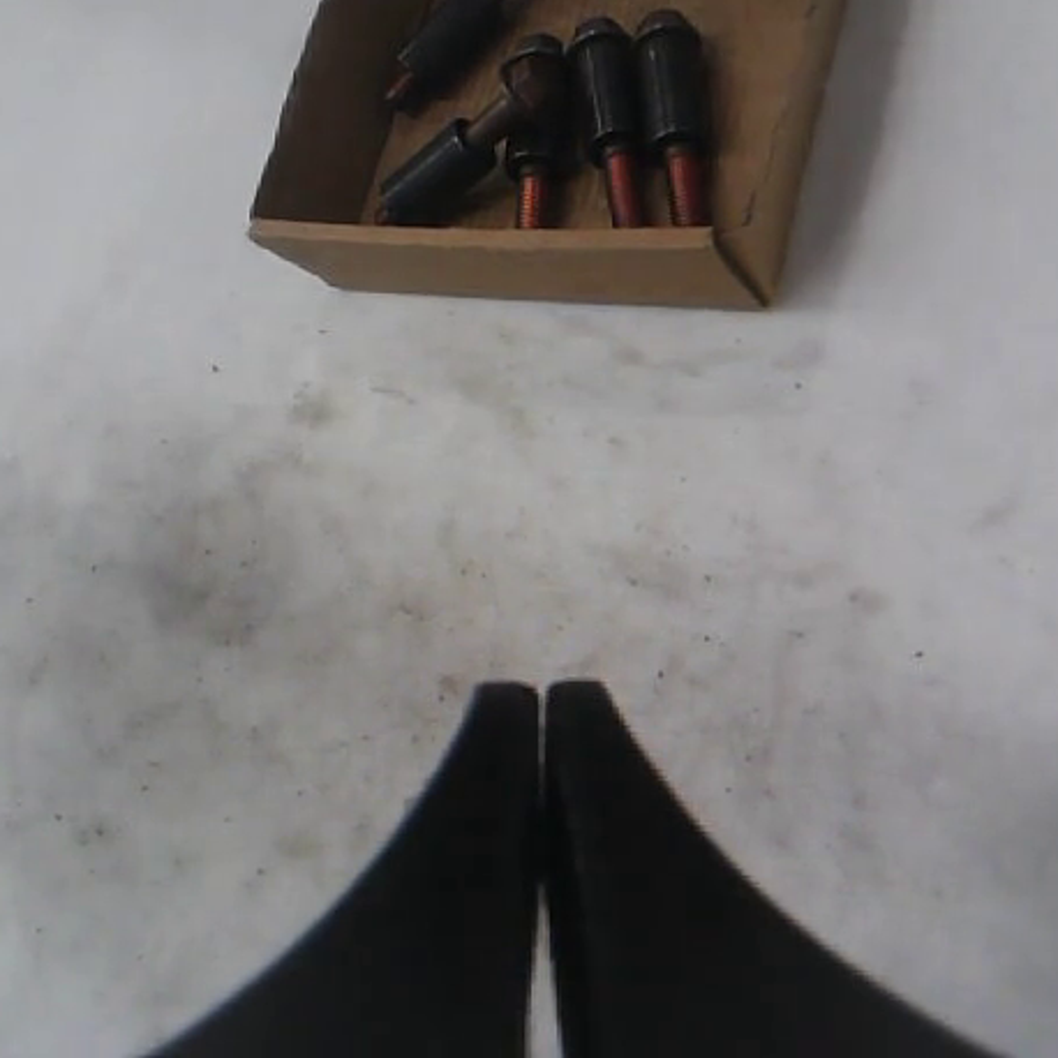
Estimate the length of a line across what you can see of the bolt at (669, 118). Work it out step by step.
Real span: about 1.7 cm
Endpoints: (646, 121), (708, 115)
Apparent span = sqrt((708 - 646)^2 + (121 - 115)^2) = 62 px
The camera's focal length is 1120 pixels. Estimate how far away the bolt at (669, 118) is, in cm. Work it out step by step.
Depth = focal length * real span / apparent span = 1120 * 1.7 / 62 = 30.7 cm
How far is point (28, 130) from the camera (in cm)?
48.3
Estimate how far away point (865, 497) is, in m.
0.260
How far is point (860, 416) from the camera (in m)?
0.267
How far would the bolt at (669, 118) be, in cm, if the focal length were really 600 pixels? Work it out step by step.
Depth = focal length * real span / apparent span = 600 * 1.7 / 62 = 16.5 cm
